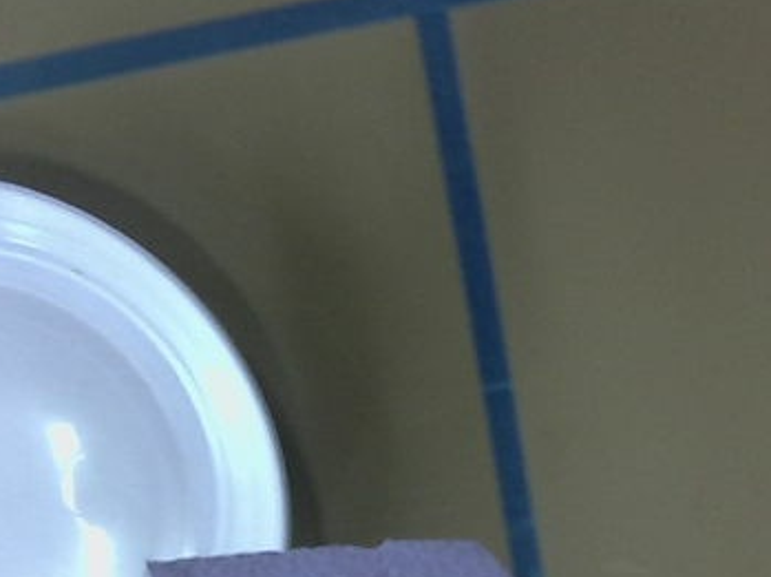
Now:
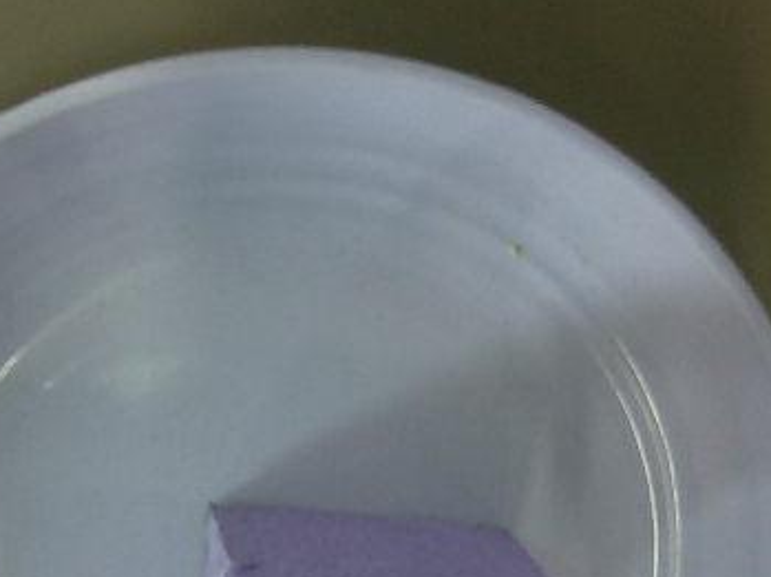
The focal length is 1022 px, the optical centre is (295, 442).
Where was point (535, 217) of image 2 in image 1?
[76, 249]
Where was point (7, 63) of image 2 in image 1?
out of view
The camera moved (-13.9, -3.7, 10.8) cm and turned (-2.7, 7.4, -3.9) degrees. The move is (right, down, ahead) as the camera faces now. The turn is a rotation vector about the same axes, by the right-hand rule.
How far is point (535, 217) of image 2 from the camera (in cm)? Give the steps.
Same point in image 1: (76, 249)
Lens distortion: small
Corrected for the turn = (76, 249) rotated by (2.7, -7.4, 3.9) degrees = (-54, 171)
Parallax in x = -54 − 535 = -589 px
Pixels from centre = -54 − 295 = -349 px
Depth = (focal length × move right − pixels from centre × move ahead) / parallax = (1022 × (-13.9) − (-349) × 10.8) / (-589) = (-14205.8 − (-3769.2)) / (-589) = -10436.6 / (-589) = 17.7 cm
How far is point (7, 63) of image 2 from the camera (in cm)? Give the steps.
Same point in image 1: out of view, so can't triangulate
Depth ≈ 17.3 cm
